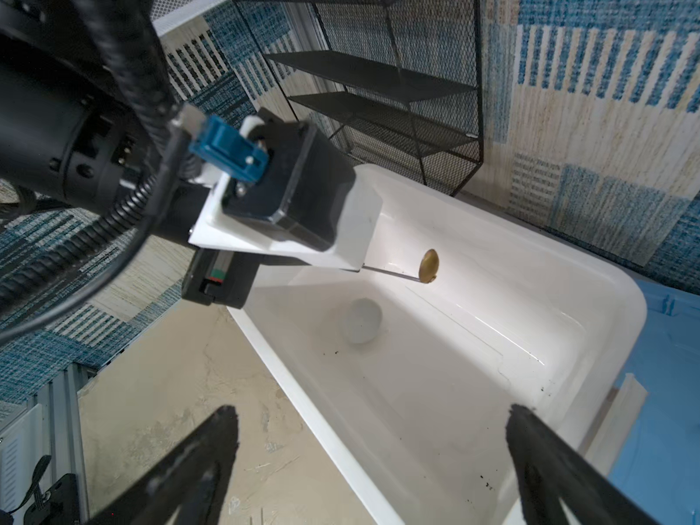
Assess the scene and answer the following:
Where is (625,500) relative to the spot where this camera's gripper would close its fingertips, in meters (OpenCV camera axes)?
(0.050, -0.004, -0.038)

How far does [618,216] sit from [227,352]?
0.607 metres

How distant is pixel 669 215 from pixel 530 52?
23.4cm

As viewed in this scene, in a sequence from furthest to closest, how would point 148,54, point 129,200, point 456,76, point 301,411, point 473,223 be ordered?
point 456,76, point 473,223, point 301,411, point 129,200, point 148,54

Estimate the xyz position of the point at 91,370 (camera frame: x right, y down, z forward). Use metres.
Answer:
(-0.530, 0.208, 0.659)

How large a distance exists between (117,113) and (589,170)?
17.97 inches

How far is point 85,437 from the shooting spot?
1.719ft

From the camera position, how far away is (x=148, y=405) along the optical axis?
20.27 inches

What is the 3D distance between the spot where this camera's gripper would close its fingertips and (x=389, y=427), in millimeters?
306

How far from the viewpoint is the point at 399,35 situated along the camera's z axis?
43.9cm

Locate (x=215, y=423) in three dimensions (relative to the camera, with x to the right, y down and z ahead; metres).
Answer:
(-0.038, 0.043, 0.088)

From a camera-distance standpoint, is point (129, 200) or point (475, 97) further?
point (475, 97)

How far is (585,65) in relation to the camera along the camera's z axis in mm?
285

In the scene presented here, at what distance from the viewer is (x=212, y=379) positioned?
1.639ft

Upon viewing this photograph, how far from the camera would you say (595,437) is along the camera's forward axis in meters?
0.163

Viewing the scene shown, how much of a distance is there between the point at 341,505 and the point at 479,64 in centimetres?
49.9

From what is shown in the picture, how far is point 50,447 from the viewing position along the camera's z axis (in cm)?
53.7

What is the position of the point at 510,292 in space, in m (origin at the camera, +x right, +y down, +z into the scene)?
(0.176, 0.031, 0.309)

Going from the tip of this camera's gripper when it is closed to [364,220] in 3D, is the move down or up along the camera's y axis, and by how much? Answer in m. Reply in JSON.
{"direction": "up", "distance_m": 0.064}

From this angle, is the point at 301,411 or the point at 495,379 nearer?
the point at 301,411

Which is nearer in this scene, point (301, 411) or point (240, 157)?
point (240, 157)

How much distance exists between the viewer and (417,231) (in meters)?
0.379

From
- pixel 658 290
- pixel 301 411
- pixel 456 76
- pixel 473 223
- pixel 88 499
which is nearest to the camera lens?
pixel 301 411

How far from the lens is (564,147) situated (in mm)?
354

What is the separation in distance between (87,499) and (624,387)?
66.7cm

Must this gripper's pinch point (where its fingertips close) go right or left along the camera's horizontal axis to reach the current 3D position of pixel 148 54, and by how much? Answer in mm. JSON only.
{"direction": "left", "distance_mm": 52}

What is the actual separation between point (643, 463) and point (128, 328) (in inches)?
33.70
